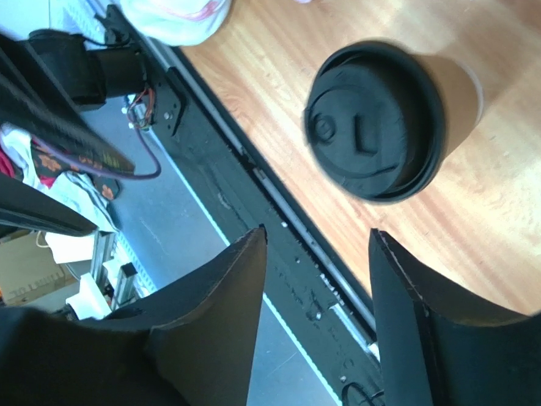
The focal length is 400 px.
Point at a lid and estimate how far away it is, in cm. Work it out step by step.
Pixel: (375, 114)
Edge pixels: (375, 41), (375, 200)
Span in the image = 200 - 41 = 159 px
Real span ≈ 8.2 cm
Distance = focal length · real span / span in the image = 400 · 8.2 / 159 = 20.6 cm
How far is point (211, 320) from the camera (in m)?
0.08
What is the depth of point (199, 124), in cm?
50.0
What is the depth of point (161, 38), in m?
0.43
